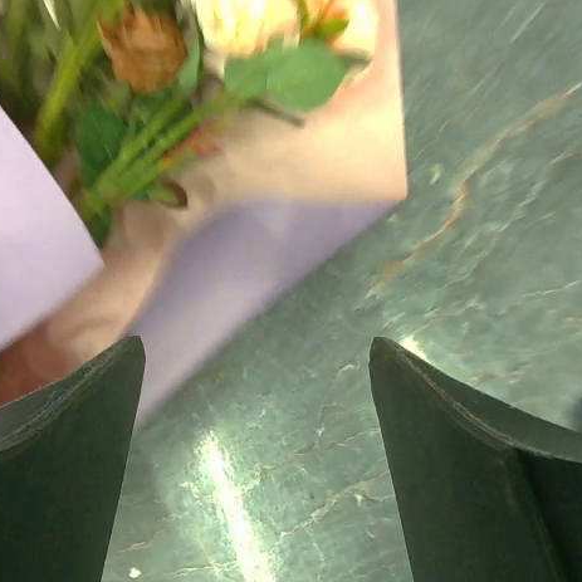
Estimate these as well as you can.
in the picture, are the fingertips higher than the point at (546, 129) No.
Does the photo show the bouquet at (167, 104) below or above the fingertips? Above.
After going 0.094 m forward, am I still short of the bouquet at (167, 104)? Yes.
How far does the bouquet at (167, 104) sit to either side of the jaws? 4.9 cm to the left.
